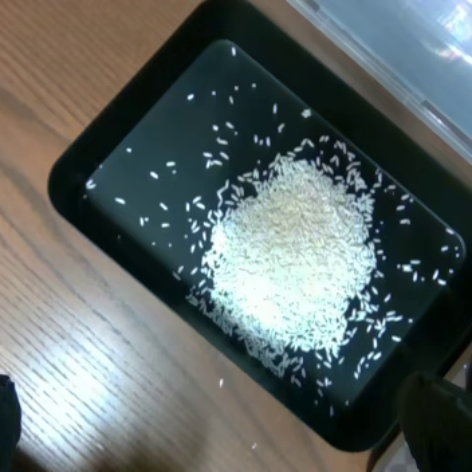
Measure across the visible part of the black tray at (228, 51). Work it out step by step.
Real size ≈ 19.6 cm
Edges: (197, 328), (380, 115)
Size in the image = √((380 - 197)² + (328 - 115)²) = 281 px
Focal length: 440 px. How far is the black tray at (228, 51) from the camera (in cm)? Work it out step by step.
Distance from the camera = focal length × real size / size in the image = 440 × 19.6 / 281 = 30.7 cm
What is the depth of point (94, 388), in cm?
30.4
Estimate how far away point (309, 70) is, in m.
0.302
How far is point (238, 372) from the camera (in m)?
0.309
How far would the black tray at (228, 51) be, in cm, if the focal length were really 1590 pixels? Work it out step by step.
Distance from the camera = focal length × real size / size in the image = 1590 × 19.6 / 281 = 110.9 cm
